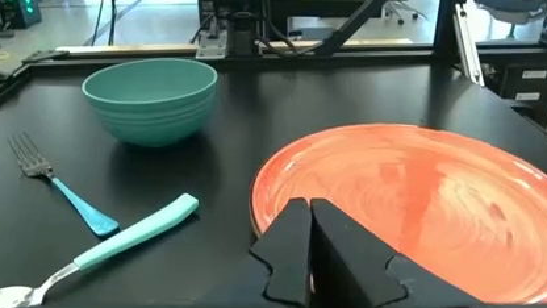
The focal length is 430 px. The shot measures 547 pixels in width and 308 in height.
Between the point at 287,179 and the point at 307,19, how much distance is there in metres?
0.717

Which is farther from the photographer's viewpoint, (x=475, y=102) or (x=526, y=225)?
(x=475, y=102)

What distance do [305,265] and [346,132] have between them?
39.5 centimetres

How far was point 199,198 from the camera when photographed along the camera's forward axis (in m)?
0.402

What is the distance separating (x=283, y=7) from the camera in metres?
1.019

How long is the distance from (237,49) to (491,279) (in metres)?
0.560

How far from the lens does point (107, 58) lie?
2.447ft

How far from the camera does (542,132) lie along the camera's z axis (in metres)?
0.505

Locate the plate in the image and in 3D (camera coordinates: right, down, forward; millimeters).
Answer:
(442, 208), at (146, 47, 368)

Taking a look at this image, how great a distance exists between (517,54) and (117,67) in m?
0.657

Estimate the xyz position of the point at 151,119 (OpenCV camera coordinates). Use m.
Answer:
(-0.126, -0.036, 0.439)

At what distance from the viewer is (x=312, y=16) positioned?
1015 mm

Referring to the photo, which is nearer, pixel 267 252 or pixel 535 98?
pixel 267 252

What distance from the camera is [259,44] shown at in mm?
755

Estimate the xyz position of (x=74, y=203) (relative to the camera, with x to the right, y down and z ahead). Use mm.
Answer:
(-182, 45, 388)

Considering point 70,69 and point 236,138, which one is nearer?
point 236,138

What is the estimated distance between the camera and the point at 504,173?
15.48 inches

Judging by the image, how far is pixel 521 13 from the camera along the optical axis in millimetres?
2580
